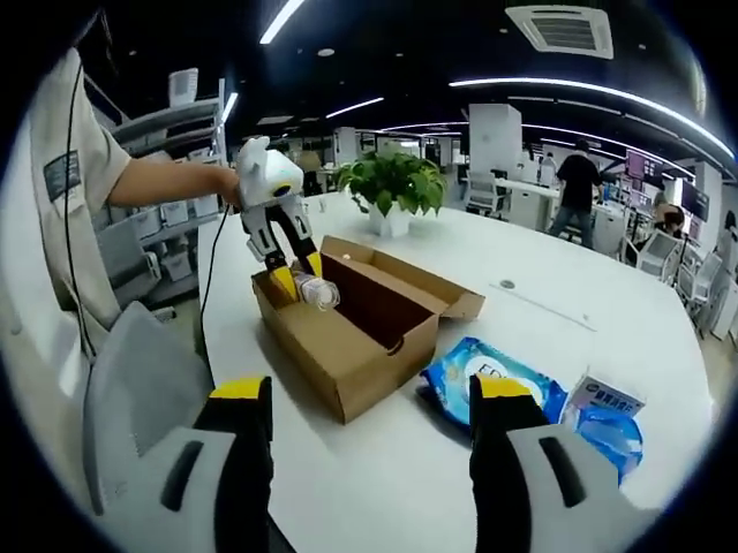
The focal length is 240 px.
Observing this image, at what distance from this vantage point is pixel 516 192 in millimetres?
2573

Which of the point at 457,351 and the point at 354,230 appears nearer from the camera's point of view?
the point at 457,351

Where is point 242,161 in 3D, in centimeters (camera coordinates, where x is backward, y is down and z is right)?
(-22.1, -12.1, -13.9)

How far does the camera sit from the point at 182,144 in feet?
7.821

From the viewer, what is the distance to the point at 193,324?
1.605 m

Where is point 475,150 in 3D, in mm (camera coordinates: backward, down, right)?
(-4756, -2840, 2459)

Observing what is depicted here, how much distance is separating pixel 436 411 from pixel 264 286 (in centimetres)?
35.7

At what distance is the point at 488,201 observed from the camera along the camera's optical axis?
294.6cm

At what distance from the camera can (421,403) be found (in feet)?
0.870

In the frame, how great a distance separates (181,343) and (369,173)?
632mm

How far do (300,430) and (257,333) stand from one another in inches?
8.53

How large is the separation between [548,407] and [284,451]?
0.996ft

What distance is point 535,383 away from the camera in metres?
0.223

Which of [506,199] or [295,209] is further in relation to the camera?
[506,199]

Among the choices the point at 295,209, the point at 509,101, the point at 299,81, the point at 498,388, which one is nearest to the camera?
the point at 498,388

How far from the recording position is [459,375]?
25.7cm

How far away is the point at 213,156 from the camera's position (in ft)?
5.399

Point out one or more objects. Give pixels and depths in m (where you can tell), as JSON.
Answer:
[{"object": "wipes pack", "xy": [453, 377], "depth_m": 0.255}, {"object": "table", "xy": [577, 311], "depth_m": 0.379}, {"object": "potted plant", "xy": [393, 184], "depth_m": 0.710}, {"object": "shoe box", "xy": [346, 335], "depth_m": 0.387}, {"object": "small carton", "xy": [607, 398]}, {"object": "bottle", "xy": [314, 290], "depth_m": 0.262}]
